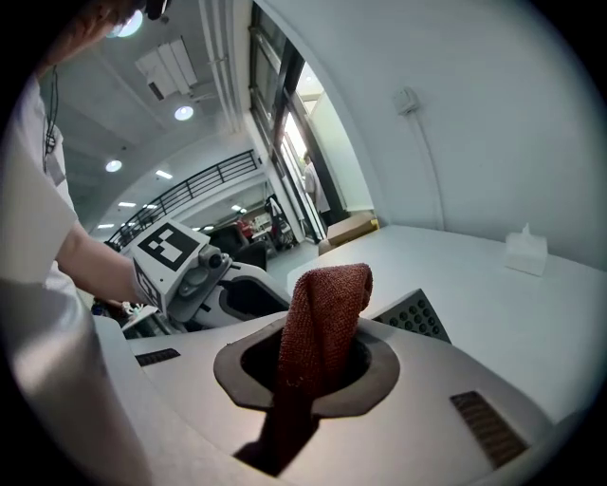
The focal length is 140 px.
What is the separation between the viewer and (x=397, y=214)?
633 mm

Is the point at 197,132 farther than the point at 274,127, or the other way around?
the point at 197,132

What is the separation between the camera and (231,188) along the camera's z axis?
4.258 meters

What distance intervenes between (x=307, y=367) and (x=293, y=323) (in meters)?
0.026

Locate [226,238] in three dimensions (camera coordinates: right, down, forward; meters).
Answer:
(-0.369, -0.011, 0.590)

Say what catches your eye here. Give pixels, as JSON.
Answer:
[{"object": "small white box", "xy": [525, 252]}]

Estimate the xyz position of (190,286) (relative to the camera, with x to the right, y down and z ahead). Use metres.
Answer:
(-0.121, 0.046, 0.118)

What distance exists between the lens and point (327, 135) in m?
1.314

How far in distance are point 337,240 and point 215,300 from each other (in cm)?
69.3

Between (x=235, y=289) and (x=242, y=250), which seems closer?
(x=235, y=289)

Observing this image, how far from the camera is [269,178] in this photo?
3.691 meters

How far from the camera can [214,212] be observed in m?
4.297

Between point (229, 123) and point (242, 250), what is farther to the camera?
point (229, 123)

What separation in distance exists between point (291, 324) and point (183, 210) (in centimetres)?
568.4

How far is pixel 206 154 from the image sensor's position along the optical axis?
387.9 cm

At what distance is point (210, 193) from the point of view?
13.228ft

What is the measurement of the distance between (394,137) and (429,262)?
502mm

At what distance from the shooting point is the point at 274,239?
384.3cm
